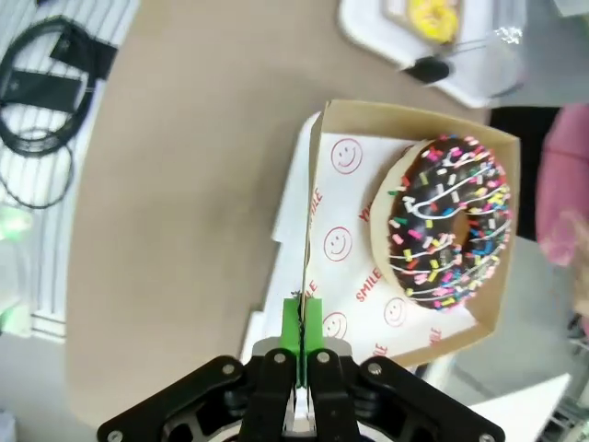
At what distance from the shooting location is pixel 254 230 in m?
0.43

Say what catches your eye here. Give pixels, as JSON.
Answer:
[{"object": "sprinkled chocolate donut", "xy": [451, 222]}, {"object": "cardboard box", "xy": [414, 119]}]

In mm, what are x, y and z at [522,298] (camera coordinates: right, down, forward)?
(1832, 572, 2216)

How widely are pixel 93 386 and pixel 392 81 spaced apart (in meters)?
0.63

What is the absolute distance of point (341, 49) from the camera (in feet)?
1.36

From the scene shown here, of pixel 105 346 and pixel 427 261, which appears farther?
pixel 105 346

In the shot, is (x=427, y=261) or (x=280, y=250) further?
(x=280, y=250)

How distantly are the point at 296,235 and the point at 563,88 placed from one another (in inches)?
115.47

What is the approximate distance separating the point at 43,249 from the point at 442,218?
23.20 inches

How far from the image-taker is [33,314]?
46.3cm

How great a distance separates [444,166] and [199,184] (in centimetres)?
30.0

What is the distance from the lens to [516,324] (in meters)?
2.27

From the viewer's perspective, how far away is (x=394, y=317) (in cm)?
21.1

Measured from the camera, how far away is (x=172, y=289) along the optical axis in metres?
0.41

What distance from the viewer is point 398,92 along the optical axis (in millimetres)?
455

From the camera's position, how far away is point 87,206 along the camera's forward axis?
1.152 ft

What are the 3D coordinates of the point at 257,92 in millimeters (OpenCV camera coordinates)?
(-47, -169, 392)
